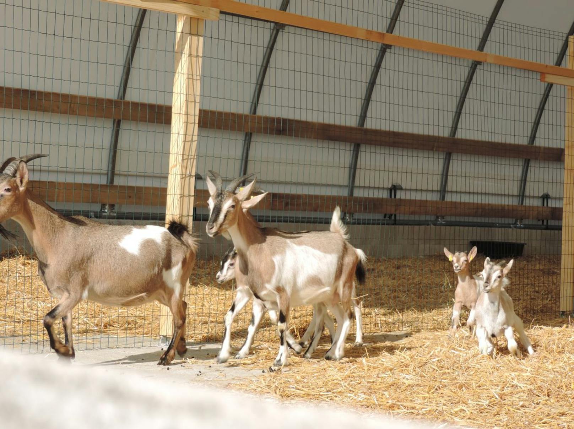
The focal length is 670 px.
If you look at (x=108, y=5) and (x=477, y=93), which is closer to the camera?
(x=108, y=5)

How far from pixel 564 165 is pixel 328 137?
3860mm

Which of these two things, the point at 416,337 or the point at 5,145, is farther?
the point at 5,145

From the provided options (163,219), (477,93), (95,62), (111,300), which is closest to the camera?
(111,300)

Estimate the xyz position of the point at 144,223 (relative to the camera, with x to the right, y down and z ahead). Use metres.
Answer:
(-2.18, 0.14, 10.30)

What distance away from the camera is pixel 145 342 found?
699 cm

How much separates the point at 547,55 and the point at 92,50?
8.90 metres

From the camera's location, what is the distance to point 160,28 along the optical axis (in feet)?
33.8

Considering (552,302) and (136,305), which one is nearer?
(136,305)

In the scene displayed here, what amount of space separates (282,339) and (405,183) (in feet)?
23.7

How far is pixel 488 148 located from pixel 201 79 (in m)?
5.75

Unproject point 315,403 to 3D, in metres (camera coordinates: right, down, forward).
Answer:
(0.20, 1.33, 4.73)

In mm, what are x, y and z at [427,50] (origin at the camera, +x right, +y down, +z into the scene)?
(1718, -2005, 8227)

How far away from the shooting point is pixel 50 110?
924 centimetres

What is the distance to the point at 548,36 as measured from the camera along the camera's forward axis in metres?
13.1

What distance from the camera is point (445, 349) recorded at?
21.4ft

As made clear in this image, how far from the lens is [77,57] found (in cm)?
974

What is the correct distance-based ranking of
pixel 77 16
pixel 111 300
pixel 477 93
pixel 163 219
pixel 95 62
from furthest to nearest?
pixel 477 93, pixel 163 219, pixel 95 62, pixel 77 16, pixel 111 300

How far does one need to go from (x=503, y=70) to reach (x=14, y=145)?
29.9ft

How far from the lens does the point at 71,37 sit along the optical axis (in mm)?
6223

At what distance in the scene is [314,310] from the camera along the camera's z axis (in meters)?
7.00

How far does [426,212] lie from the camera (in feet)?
39.7

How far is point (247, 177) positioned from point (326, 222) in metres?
5.72
